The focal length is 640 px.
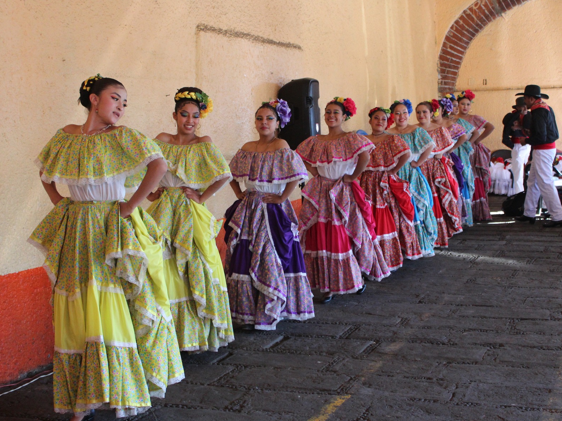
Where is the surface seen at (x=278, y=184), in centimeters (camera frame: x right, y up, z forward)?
(-1, 18, 426)

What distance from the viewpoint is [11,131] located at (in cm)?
345

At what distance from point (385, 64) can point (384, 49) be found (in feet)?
0.69

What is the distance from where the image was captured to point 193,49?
4.89 m

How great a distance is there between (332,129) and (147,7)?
162 centimetres

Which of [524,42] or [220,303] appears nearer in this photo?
[220,303]

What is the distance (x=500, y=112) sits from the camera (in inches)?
462

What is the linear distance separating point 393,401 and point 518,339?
118cm

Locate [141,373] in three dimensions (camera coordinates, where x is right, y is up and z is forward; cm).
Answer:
(-60, -70, 279)

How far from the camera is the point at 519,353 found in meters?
3.49

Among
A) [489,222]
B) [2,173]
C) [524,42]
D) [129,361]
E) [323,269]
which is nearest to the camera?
[129,361]

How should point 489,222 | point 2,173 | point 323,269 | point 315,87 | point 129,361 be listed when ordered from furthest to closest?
point 489,222 > point 315,87 > point 323,269 > point 2,173 > point 129,361

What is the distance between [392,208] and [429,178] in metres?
1.22

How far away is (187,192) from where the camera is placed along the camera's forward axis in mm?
3718

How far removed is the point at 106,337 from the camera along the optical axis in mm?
2721

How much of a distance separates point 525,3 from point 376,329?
9.08 meters

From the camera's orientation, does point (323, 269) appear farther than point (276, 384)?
Yes

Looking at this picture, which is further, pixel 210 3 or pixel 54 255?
pixel 210 3

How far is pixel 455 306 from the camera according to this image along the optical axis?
4526mm

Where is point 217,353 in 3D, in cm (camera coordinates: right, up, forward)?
(-37, -85, 378)

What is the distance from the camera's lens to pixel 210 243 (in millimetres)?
3712

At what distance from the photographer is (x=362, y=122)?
332 inches

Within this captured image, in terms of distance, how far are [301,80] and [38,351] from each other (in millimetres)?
3509
